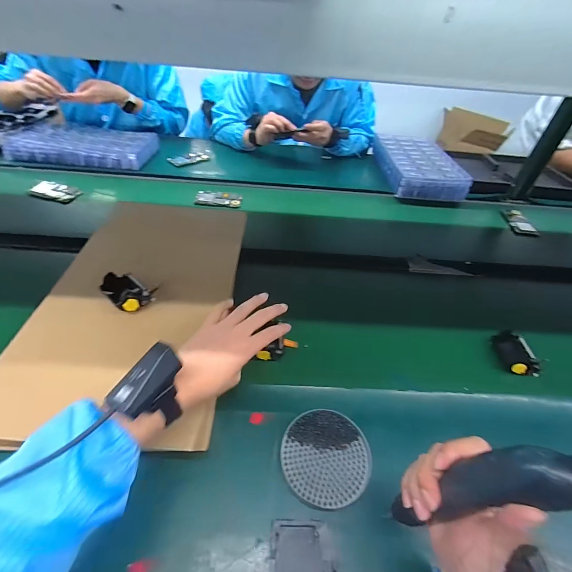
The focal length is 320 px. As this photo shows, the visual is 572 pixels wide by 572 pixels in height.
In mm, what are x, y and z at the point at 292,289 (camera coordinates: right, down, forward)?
(16, 10, 801)

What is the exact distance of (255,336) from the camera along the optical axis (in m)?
0.422

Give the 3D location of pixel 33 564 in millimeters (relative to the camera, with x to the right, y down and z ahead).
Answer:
(-180, 198, 225)

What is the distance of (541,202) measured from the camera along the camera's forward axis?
1.109 metres

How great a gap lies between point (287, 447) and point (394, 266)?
0.476 metres

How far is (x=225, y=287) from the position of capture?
0.563 m

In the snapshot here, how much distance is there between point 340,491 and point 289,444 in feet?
0.267

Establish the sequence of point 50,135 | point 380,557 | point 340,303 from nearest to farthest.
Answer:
point 380,557, point 340,303, point 50,135

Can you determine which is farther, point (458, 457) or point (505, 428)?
point (505, 428)

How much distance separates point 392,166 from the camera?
0.977 meters

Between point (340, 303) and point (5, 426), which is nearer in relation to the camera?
point (5, 426)

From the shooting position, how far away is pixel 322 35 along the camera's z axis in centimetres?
18.6

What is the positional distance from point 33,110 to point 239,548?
1.512 metres

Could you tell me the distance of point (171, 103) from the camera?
3.779 ft

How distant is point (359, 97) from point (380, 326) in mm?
856

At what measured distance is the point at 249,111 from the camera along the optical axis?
1.136m

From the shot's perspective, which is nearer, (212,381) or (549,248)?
(212,381)

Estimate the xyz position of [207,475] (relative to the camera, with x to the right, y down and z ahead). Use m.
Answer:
(-0.100, 0.241, 0.402)

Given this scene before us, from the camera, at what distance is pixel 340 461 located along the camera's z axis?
0.413 m

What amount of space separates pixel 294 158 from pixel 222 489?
112.9cm

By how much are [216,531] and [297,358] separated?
44.2 cm

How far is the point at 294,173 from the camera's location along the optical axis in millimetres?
1253

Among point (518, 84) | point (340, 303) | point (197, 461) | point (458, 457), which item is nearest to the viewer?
point (518, 84)
